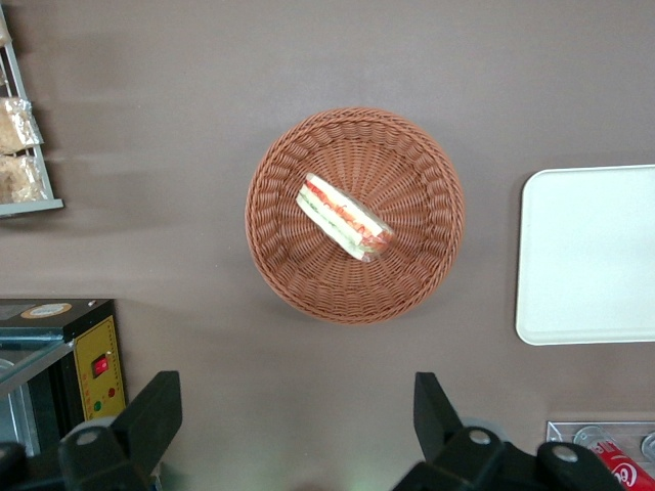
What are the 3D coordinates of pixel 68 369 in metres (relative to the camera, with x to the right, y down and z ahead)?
(-0.352, 0.160, 0.530)

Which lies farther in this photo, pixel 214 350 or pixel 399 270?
pixel 214 350

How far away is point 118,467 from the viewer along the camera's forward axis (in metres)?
0.088

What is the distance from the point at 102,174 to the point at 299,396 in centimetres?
46.1

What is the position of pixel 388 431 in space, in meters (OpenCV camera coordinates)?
(0.097, 0.301, 0.659)

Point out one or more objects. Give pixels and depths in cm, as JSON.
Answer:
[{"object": "basket", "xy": [292, 281], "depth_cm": 57.4}, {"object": "sandwich", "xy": [344, 216], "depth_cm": 48.5}]

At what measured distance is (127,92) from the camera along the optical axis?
1.847ft

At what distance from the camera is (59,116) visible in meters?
0.573

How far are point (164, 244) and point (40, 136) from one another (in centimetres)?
22.4

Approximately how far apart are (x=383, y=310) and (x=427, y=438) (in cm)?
44.1

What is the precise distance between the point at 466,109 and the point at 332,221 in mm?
252

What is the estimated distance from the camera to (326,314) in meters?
0.564

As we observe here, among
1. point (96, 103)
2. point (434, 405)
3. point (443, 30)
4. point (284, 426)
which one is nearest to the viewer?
point (434, 405)

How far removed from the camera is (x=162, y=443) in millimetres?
132

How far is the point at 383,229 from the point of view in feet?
1.525

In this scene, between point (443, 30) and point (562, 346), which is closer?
point (443, 30)

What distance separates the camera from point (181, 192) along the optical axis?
589 mm

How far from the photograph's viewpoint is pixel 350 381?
64.3 centimetres
